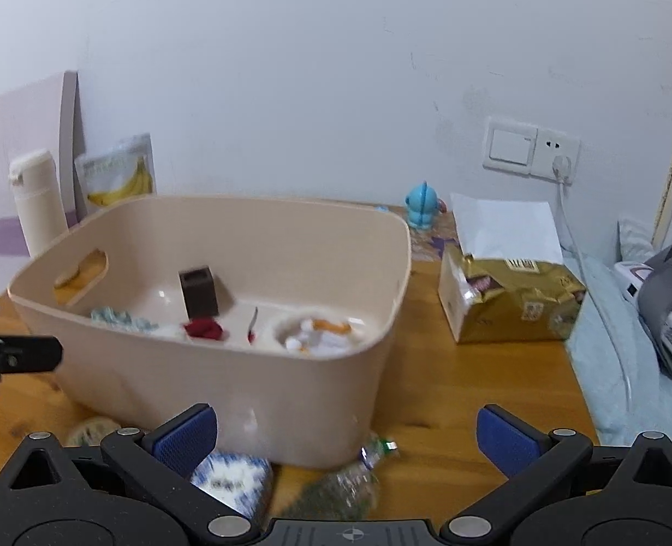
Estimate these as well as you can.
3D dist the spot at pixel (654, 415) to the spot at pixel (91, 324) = 557 mm.
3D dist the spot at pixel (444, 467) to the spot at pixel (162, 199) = 359 mm.
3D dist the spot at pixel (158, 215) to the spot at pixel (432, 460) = 348 mm.
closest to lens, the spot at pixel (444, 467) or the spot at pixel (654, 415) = The spot at pixel (444, 467).
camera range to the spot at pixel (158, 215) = 397 mm.
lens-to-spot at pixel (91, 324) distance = 203 mm.
